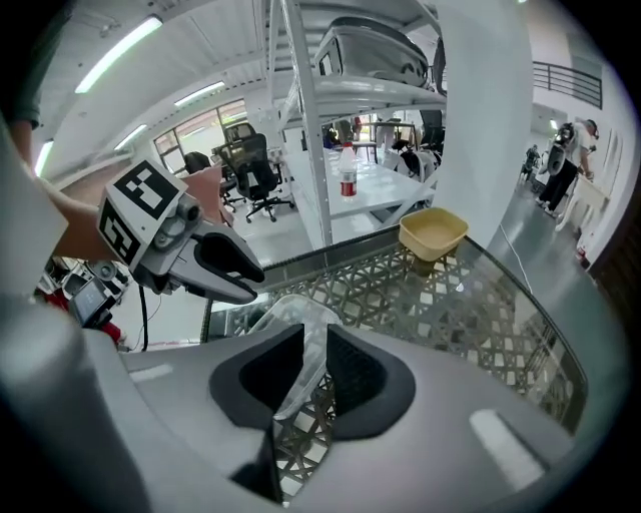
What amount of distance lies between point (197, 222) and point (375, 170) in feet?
3.22

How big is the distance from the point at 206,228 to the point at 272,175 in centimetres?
181.8

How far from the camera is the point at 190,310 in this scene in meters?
1.19

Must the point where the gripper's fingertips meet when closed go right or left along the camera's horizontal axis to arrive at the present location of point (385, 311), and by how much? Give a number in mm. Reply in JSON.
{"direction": "right", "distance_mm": 115}

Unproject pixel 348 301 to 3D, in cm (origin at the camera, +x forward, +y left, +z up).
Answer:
(25.1, -5.1, -8.3)

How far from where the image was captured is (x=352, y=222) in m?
1.25

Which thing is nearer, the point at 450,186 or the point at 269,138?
the point at 450,186

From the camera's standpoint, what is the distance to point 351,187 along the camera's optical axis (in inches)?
20.43

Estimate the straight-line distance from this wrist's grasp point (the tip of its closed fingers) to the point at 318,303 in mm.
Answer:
154

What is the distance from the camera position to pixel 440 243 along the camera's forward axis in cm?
29.5

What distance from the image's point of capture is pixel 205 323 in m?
0.24

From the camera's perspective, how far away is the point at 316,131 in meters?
0.32

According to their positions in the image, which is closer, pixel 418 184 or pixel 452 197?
pixel 452 197

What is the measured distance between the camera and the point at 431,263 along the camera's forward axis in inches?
10.73

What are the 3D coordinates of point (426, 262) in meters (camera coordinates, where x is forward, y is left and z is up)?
(0.276, -0.224, -0.019)

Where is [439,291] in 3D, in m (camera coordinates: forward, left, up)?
(0.227, -0.217, -0.069)

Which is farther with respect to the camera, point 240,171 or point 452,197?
point 240,171

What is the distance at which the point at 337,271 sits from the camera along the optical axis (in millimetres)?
300

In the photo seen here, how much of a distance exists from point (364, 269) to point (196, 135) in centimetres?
652.6

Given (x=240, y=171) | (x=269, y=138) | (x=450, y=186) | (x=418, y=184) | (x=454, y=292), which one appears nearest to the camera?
(x=454, y=292)

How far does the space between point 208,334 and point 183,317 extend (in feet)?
4.97

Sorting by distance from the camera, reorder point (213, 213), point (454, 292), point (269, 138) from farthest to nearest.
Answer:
point (269, 138), point (213, 213), point (454, 292)

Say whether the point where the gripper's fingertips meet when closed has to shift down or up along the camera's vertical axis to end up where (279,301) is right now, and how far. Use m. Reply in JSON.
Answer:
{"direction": "down", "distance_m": 0.034}

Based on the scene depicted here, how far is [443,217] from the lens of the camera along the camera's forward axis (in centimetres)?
31.9

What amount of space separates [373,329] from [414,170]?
1179 millimetres

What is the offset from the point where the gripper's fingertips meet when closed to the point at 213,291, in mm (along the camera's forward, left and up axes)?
(25, 97, 15)

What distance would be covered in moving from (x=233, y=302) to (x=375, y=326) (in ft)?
0.65
